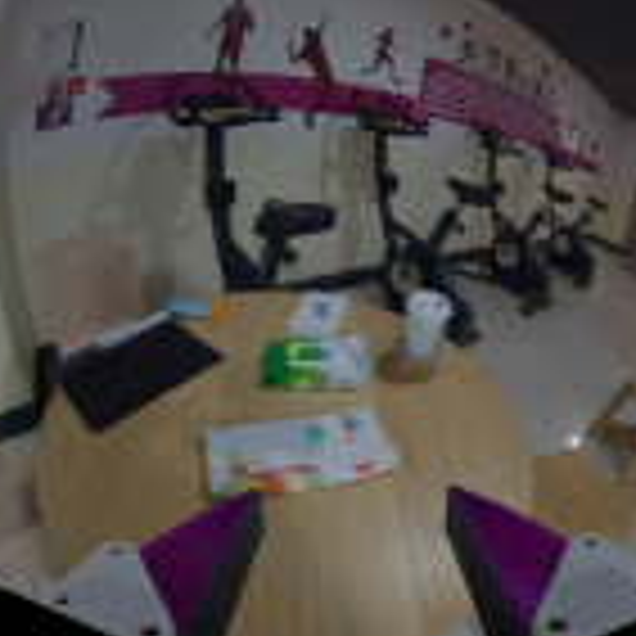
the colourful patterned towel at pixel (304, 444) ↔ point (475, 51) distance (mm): 3440
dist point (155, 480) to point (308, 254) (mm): 2350
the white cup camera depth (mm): 755
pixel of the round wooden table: (372, 543)
